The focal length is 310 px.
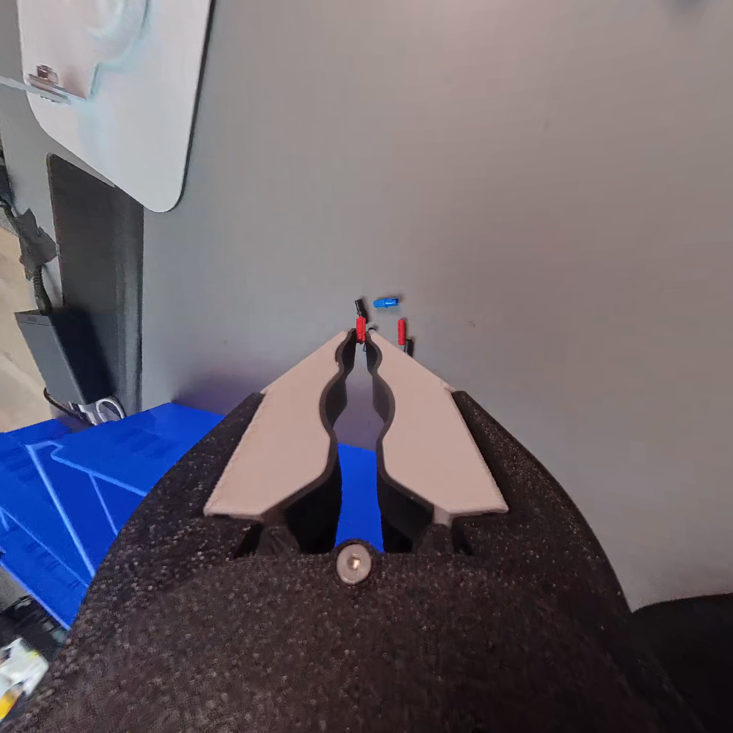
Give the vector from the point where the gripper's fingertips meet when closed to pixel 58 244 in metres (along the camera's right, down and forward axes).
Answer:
(-0.299, -0.104, 0.146)

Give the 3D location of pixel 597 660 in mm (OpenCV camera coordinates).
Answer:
(31, 40, 42)

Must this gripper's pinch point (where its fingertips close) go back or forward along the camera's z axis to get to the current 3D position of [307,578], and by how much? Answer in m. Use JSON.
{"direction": "back", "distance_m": 0.103}

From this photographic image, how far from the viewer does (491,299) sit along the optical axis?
0.166m

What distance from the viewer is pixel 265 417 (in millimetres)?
87

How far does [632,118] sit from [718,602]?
0.246 metres

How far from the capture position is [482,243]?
0.158 metres

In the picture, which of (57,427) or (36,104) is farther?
(57,427)

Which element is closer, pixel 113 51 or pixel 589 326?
pixel 589 326

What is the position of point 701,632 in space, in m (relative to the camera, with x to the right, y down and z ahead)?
(0.184, 0.146, 0.169)

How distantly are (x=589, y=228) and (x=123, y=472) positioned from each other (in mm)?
293

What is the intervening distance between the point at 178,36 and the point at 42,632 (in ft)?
8.496

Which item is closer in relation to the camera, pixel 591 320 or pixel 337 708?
pixel 337 708

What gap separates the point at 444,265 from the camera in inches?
6.66

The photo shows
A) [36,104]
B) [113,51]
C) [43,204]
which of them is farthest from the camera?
[43,204]

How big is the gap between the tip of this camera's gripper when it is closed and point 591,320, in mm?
111

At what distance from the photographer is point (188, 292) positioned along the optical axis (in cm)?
25.2

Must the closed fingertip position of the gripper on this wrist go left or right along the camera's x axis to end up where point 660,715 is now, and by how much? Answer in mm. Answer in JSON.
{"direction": "right", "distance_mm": 38}

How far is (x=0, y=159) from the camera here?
1.314 m

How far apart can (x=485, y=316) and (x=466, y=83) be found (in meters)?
0.107

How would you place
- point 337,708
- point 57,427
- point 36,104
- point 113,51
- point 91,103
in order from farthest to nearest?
point 57,427
point 36,104
point 91,103
point 113,51
point 337,708

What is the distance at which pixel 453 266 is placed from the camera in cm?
16.8

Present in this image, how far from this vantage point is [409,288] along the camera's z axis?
181 mm

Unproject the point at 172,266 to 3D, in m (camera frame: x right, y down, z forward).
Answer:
(-0.158, -0.081, 0.250)

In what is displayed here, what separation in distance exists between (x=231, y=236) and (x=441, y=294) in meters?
0.153

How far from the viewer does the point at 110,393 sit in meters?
0.357
